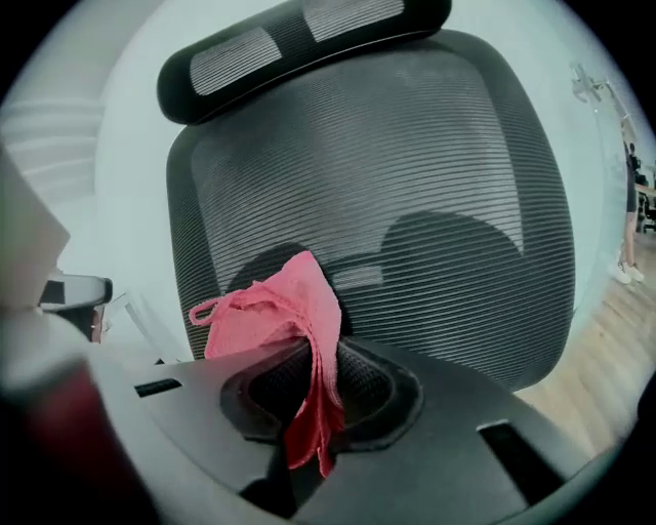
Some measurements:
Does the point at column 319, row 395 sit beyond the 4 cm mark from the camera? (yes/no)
Yes
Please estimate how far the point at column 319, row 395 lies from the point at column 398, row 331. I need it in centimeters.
approx 7.3 cm
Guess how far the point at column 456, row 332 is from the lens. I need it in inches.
The depth is 3.5 in.
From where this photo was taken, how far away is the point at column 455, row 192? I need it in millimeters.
88 mm or so.
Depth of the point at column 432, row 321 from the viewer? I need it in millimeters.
I'd estimate 95 mm.
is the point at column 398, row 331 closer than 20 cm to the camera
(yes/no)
Yes
